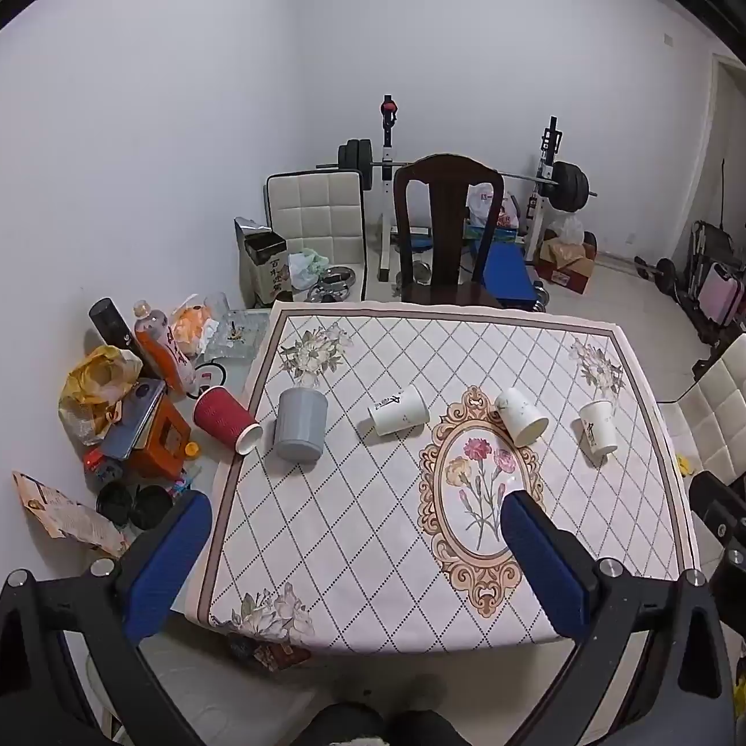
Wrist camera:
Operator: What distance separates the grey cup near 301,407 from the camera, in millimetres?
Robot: ~555 mm
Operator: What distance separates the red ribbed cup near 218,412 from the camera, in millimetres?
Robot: ~562 mm
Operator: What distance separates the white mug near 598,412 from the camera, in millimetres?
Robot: ~524 mm
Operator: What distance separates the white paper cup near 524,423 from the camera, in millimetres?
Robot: ~523 mm
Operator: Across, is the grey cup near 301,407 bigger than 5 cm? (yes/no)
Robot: yes
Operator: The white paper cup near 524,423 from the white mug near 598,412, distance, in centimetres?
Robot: ~16.4 cm
